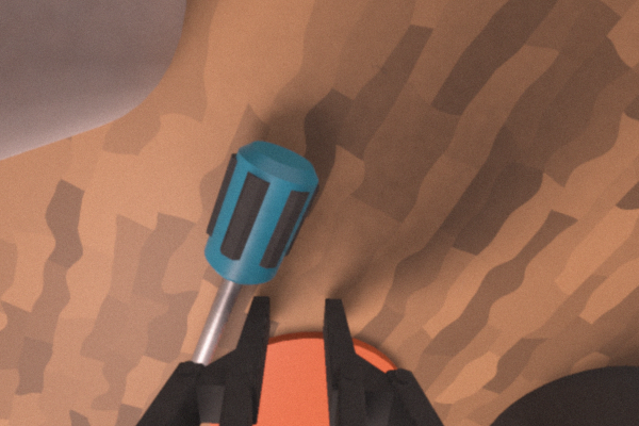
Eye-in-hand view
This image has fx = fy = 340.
In the wrist camera's image, what's the vertical gap between the surface at column 588, row 268 and the gripper's pointing direction (centimeters)?
=> 1.9 up
What planar move lines the claw up with the screwdriver, no forward motion (centimeters)?
=> 1.1 left; 5.1 up
you're the gripper. is the coaster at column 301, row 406 less than 3cm from your fingertips? (yes/no)
=> no
Where is the surface at column 619, row 187 relative to my fingertips, in my own frame (centimeters)?
=> 11.1 right; 5.2 up; 0.5 forward
Estimate how far the surface at column 588, row 268 sits to the left or right of the gripper tips. In centimeters, please.
=> 11.3 right
